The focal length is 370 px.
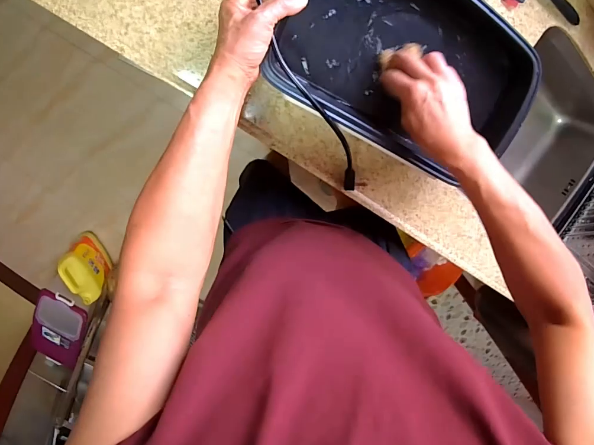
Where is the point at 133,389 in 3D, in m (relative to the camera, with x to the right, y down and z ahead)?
(-0.114, 0.116, 0.216)

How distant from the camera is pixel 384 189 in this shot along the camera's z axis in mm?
578

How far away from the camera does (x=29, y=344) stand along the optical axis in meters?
1.236

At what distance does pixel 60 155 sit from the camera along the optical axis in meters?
1.294

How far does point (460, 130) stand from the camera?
363 mm

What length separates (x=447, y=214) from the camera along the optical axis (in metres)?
0.606

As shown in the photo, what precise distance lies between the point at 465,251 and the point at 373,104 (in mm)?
365

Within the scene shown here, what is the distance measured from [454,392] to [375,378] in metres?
0.059

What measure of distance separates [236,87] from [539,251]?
0.348 m

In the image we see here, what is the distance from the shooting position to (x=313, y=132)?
1.725 ft

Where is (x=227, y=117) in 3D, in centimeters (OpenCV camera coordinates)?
(-7.1, -10.4, 35.1)

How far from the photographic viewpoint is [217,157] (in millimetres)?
348

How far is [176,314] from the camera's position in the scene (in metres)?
0.304

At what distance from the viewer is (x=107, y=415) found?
197mm

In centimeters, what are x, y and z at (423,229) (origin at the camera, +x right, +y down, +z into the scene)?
(22.2, 1.4, 61.8)
